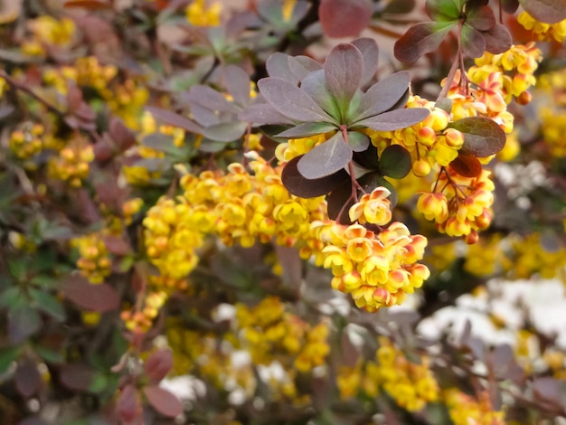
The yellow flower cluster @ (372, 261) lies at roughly 265 millimeters from the camera.
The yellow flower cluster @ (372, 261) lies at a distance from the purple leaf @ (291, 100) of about 59 millimeters.
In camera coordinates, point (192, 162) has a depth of 398 millimeters.
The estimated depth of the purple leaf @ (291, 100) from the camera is 285 millimeters.
